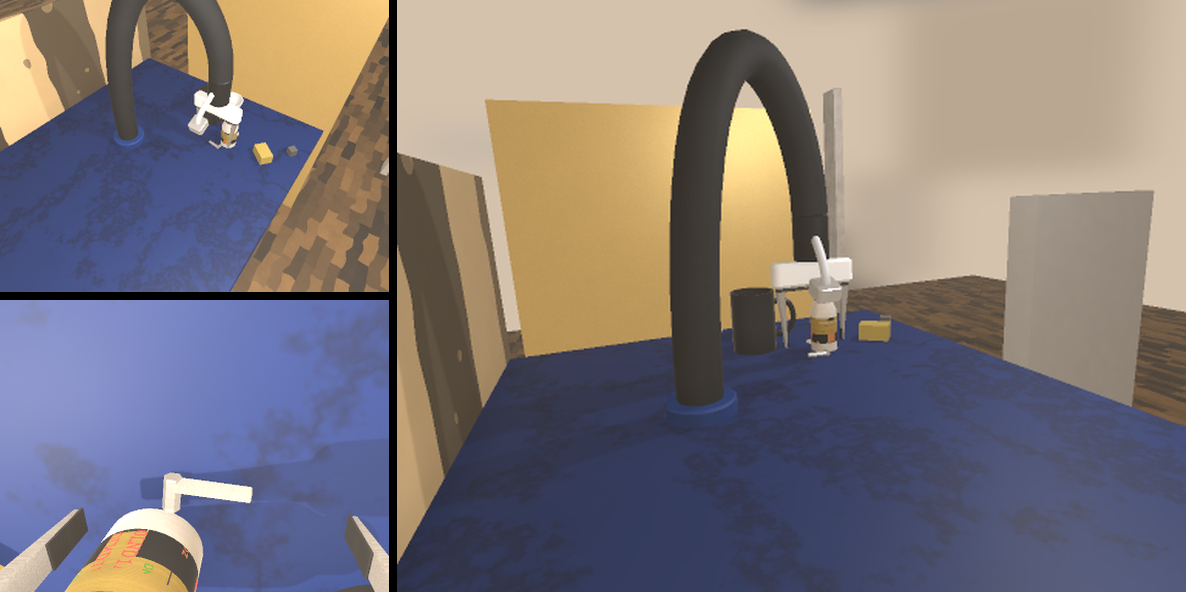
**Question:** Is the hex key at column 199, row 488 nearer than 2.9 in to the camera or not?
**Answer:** No.

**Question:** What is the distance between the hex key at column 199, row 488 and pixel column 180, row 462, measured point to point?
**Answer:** Looks like 0.6 in.

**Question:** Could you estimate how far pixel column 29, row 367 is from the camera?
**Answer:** About 4.7 in from the camera.

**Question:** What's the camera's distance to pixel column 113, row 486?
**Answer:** Somewhere near 5.1 in.

